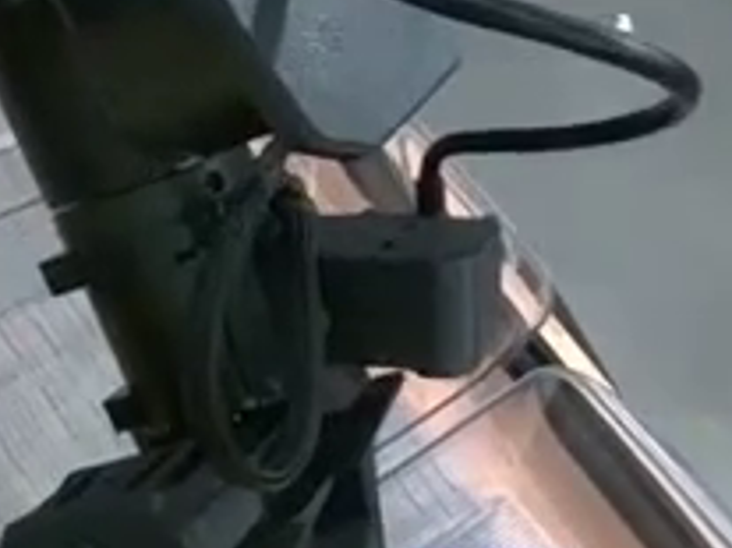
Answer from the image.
Looking at pixel (652, 305) and pixel (125, 224), the camera sits closer to pixel (125, 224).
The camera sees pixel (394, 312) at a depth of 305 millimetres.
In the depth comparison of pixel (235, 100) and pixel (362, 468), the closer one is pixel (235, 100).
Between pixel (30, 348) and pixel (475, 76), the one that comes first in depth is pixel (30, 348).
